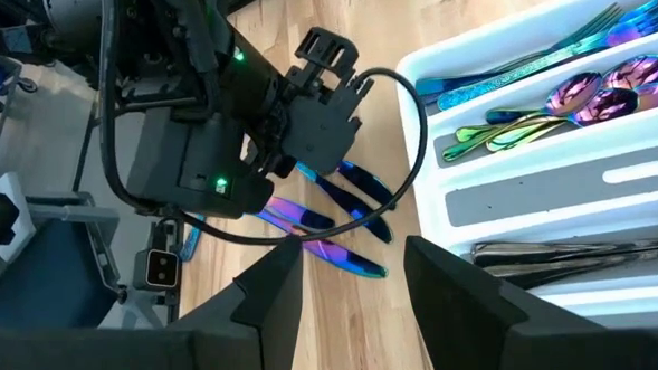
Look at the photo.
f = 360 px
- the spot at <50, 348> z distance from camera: 3.4 centimeters
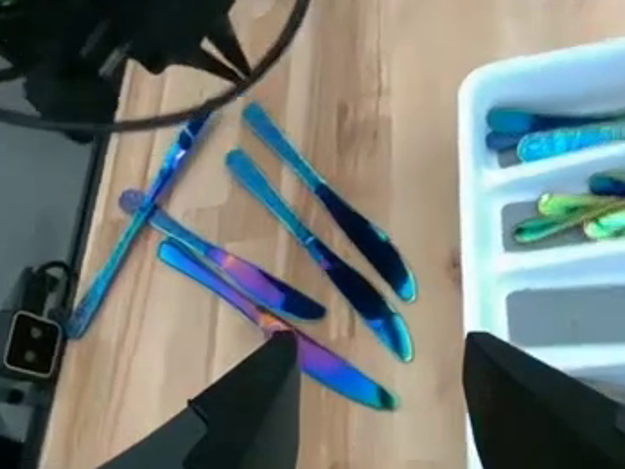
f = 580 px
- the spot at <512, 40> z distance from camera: 42.2 centimeters
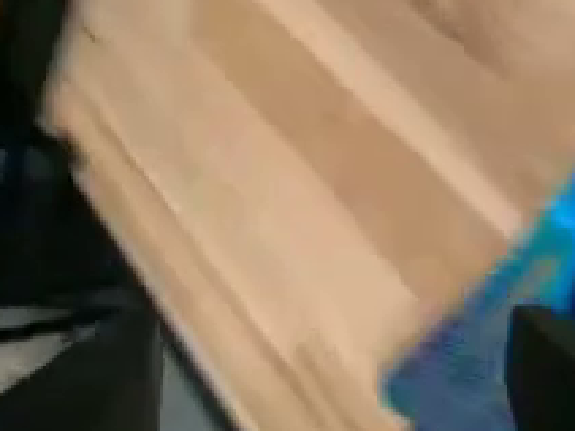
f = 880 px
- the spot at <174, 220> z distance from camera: 48.2 centimeters
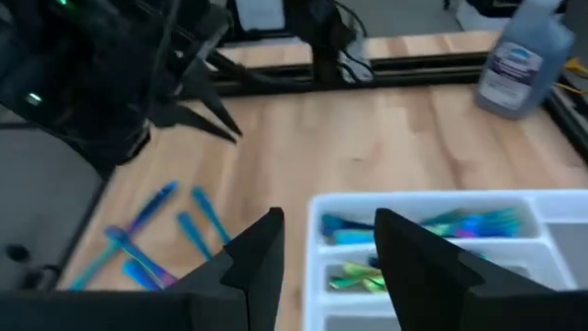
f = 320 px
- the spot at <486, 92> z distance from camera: 51.9 centimeters
